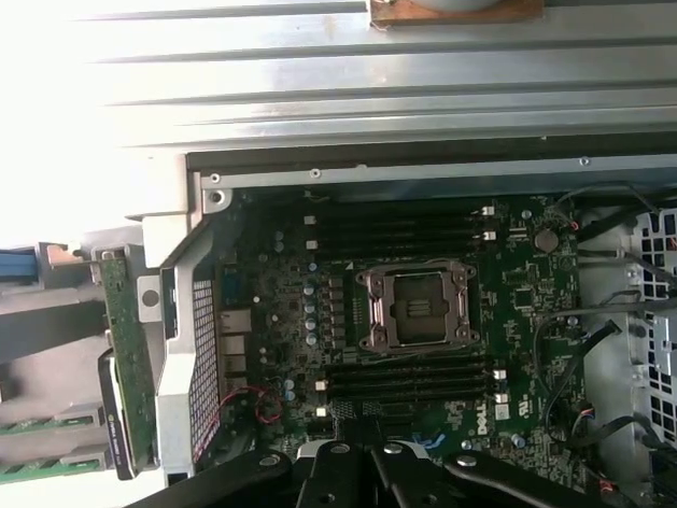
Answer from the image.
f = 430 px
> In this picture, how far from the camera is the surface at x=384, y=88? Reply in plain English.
In camera coordinates, the surface at x=384, y=88 has a depth of 38.8 centimeters.
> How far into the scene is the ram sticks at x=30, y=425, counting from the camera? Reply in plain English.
The depth of the ram sticks at x=30, y=425 is 35.0 centimeters.
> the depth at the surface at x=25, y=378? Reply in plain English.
Along the camera's viewing axis, the surface at x=25, y=378 is 35.9 centimeters out.
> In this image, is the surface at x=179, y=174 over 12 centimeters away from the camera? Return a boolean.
True
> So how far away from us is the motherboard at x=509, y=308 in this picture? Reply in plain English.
From the lens, the motherboard at x=509, y=308 is about 36.5 centimeters away.
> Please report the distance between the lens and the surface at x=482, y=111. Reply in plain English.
The z-distance from the camera to the surface at x=482, y=111 is 38.8 centimeters.
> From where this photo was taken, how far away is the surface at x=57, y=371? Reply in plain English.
From where the picture was taken, the surface at x=57, y=371 is about 36.0 centimeters away.
